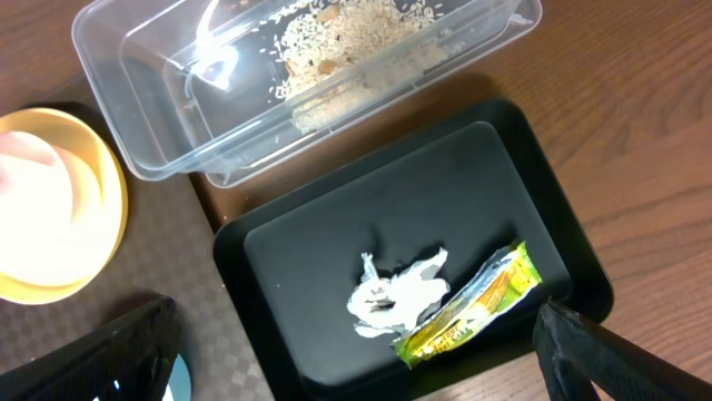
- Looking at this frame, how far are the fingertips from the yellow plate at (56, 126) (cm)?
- About 39.8 centimeters.
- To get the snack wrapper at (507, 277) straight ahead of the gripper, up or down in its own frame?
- Move down.
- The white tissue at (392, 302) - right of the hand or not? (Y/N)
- Y
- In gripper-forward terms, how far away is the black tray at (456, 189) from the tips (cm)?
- About 21.4 centimeters, forward only.
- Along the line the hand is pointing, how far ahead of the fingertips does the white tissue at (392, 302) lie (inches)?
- The white tissue at (392, 302) is 6.6 inches ahead.
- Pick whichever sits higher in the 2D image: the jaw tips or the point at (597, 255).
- The point at (597, 255) is higher in the 2D image.
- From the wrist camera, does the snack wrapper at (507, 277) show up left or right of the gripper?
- Should be right.
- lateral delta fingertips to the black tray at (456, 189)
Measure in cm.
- About 8.8 centimeters to the right.
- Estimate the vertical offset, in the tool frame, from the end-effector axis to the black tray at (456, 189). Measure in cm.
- Move 5.0 centimeters down.
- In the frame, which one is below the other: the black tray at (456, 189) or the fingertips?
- In the frame, the fingertips are below the black tray at (456, 189).
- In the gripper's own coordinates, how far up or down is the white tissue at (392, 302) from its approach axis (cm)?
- Go 13.3 centimeters down.
